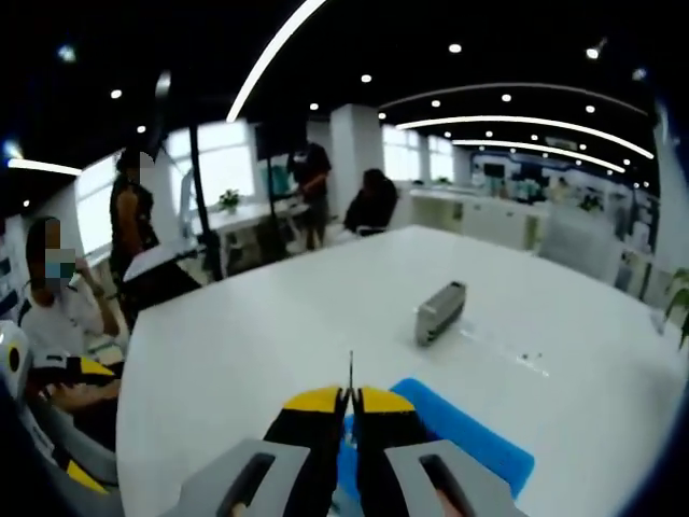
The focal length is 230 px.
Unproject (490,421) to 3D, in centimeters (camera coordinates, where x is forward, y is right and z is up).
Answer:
(18.7, 16.8, -17.2)

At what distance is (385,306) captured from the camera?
1.449 ft

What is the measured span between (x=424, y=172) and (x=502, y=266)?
17.628 ft

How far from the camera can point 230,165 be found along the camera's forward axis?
333.5 centimetres

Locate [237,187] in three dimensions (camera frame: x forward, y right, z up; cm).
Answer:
(353.6, -196.1, 155.5)

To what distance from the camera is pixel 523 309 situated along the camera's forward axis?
1.220ft

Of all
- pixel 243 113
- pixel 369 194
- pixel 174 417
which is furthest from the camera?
pixel 243 113

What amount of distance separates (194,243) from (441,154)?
610.7 centimetres

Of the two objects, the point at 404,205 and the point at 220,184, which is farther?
the point at 220,184

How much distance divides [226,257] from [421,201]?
2.529 meters

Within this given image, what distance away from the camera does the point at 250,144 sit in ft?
11.126

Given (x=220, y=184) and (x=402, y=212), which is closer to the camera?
(x=402, y=212)

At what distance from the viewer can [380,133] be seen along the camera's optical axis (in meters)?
3.559

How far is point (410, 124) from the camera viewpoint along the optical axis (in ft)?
13.660

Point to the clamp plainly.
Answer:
(351,374)

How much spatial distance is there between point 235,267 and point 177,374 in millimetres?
1859

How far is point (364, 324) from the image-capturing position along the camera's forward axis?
0.394 m

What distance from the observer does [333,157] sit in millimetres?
3832
